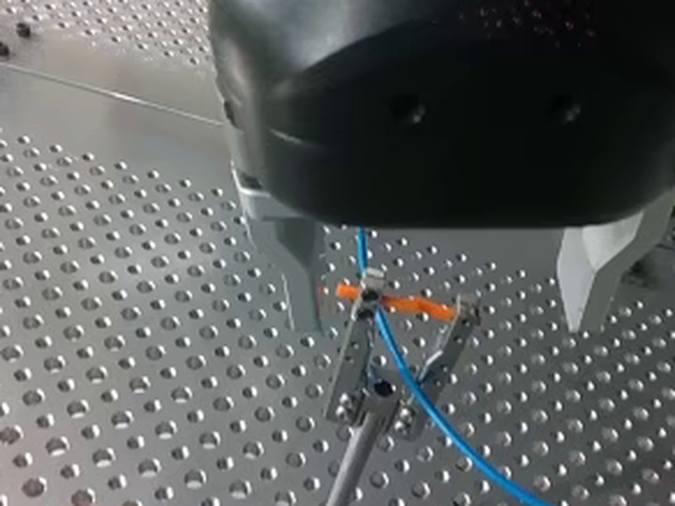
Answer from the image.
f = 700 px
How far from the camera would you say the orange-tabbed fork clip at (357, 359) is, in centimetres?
19.6 centimetres
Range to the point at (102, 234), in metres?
0.406 metres
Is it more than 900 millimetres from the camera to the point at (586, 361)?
Nope
